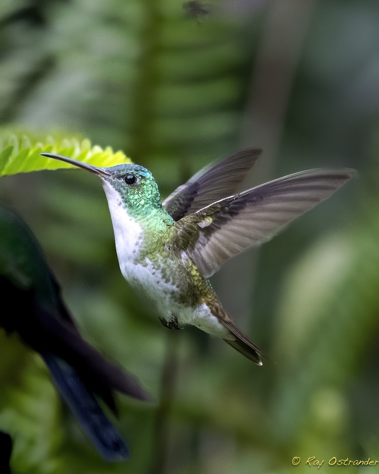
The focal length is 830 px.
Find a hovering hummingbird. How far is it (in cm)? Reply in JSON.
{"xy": [200, 232], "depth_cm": 26.6}
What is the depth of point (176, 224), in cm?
26.4
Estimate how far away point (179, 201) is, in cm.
29.0
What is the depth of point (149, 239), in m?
0.26
